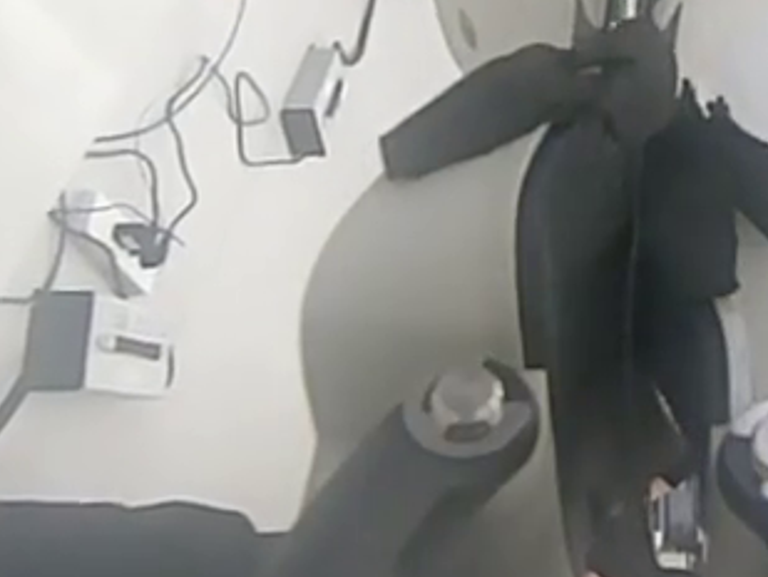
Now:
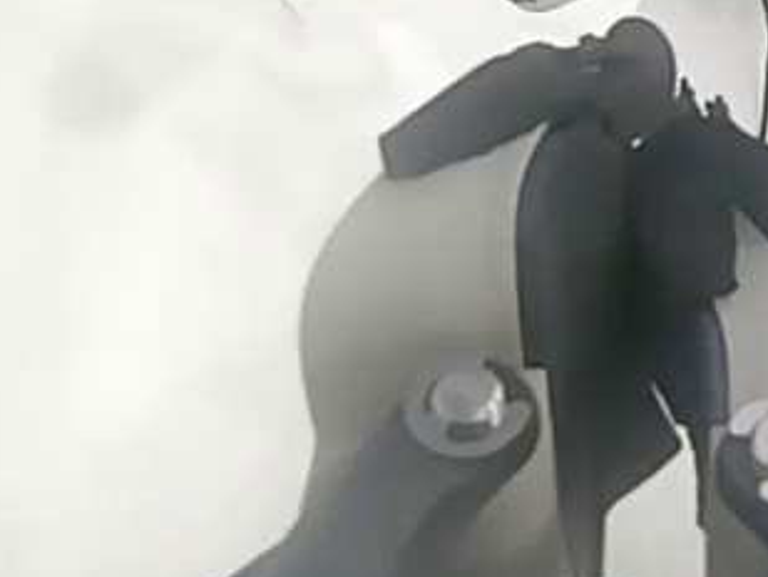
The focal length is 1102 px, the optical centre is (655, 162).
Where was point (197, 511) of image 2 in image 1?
out of view
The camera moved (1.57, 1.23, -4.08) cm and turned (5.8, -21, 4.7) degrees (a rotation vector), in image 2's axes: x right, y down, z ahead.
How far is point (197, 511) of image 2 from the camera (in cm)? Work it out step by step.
Match in image 1: out of view, so can't triangulate
Depth by eye ≈ 30.8 cm
